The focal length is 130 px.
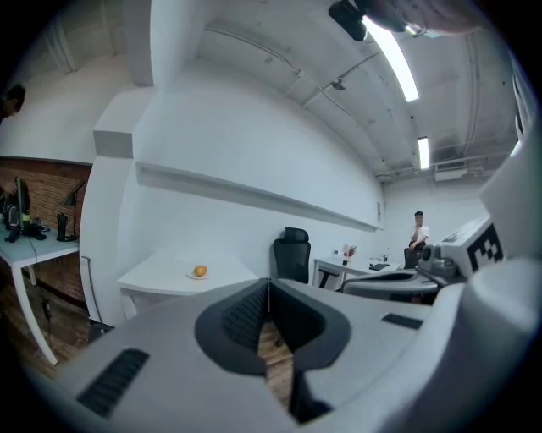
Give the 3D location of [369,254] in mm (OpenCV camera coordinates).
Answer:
(2801, 1082, 3043)

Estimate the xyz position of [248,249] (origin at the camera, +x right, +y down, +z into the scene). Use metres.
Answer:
(-0.236, 0.341, 1.291)

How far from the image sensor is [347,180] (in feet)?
7.171

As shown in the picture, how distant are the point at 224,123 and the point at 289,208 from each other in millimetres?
1199

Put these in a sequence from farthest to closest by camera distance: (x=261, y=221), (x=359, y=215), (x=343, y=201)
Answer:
(x=359, y=215), (x=343, y=201), (x=261, y=221)

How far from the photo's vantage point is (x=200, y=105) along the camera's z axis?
0.925 meters

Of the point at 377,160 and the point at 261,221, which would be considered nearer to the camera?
the point at 261,221

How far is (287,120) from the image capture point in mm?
1492

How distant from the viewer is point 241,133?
1.151m

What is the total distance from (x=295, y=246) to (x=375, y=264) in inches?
48.13

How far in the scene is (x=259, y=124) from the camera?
1265 millimetres

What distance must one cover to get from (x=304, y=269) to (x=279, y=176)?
111.7 centimetres

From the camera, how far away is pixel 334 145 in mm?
2065

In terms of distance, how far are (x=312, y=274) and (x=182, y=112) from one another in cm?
250.6

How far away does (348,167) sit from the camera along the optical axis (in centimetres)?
226.8

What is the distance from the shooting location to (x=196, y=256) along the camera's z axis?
102.6 centimetres

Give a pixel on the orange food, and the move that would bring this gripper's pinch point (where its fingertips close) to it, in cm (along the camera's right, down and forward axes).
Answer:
(200, 271), offset (-43.9, 28.5, 57.3)
